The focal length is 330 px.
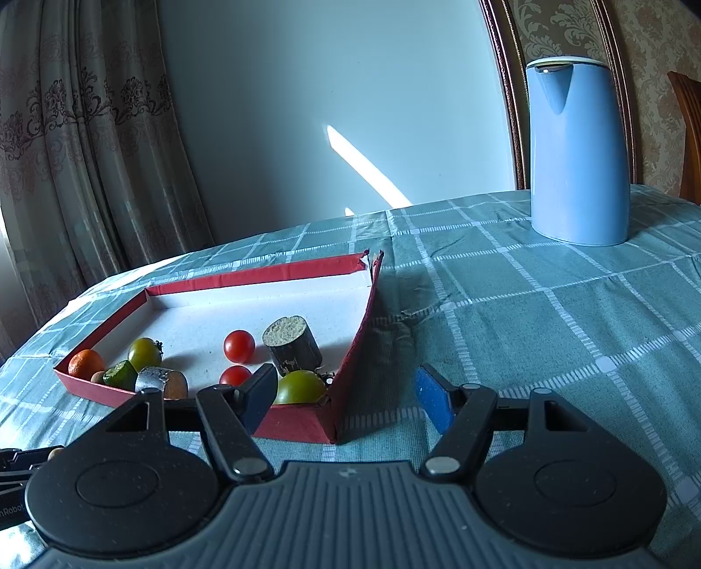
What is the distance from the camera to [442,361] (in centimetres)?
20.5

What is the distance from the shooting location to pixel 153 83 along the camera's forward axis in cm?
98.7

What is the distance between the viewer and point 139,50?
0.848 metres

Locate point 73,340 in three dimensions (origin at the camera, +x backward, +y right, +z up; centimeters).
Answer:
(-37.1, -42.3, -7.5)

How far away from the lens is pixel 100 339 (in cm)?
30.5

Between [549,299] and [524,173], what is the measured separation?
71.2cm

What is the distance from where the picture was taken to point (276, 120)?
103.0 centimetres

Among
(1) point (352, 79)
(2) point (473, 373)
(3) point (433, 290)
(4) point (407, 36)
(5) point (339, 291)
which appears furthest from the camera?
(1) point (352, 79)

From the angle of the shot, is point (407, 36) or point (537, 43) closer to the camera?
point (537, 43)

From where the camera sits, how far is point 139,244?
0.962 metres

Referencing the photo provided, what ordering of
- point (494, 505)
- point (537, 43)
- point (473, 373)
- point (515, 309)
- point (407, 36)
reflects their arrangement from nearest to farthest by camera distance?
point (494, 505)
point (473, 373)
point (515, 309)
point (537, 43)
point (407, 36)

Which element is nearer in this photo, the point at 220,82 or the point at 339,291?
the point at 339,291

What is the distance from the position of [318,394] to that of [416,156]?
0.944m

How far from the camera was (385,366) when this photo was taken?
217mm

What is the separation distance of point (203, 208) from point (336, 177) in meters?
0.613

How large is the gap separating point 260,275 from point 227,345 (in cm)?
11.5

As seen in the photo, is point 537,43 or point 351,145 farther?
point 351,145

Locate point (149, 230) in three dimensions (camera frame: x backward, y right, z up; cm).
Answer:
(-103.2, -72.7, 22.6)

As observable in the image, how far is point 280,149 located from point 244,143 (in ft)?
0.517

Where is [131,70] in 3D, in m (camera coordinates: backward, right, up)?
(-0.845, -0.842, 0.866)

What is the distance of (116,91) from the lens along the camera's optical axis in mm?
839

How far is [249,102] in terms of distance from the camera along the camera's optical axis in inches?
40.12

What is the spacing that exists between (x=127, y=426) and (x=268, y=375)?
58 millimetres
